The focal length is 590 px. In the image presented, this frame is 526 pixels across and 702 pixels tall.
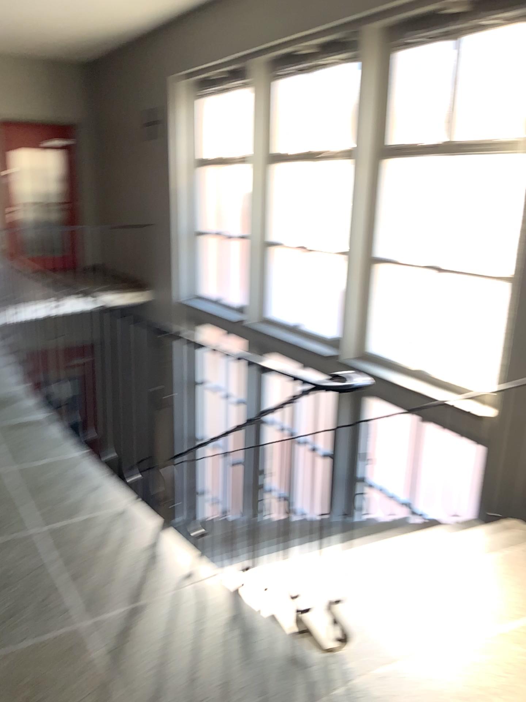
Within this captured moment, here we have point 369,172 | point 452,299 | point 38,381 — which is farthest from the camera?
point 369,172

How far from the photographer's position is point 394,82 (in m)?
4.66

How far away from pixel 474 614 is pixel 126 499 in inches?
63.4

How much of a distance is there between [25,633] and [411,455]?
11.3 feet

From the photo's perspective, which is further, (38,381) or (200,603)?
(38,381)

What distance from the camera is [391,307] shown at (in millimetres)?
4770

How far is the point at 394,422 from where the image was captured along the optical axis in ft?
15.9

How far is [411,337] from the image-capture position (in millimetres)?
4676

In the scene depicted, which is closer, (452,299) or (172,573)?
(172,573)

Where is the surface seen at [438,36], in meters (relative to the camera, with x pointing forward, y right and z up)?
(4.20, 1.25, 2.24)

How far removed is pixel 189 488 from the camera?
244 cm

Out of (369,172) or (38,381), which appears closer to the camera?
(38,381)

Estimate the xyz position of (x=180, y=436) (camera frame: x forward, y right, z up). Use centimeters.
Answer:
(238, -34, -35)

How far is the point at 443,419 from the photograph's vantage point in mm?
4461

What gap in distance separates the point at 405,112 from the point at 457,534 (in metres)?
3.27

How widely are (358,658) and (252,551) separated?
1.03m

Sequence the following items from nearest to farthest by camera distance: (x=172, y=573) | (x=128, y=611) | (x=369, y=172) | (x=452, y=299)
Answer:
(x=128, y=611) < (x=172, y=573) < (x=452, y=299) < (x=369, y=172)

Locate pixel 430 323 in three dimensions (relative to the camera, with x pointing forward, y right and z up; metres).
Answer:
(4.53, 1.28, 0.20)

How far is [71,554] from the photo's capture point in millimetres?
2398

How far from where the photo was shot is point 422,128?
4.53 meters

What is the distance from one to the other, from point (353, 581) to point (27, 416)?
2436 millimetres

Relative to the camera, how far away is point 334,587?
2.29 metres

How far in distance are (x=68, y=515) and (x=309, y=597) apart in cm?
117
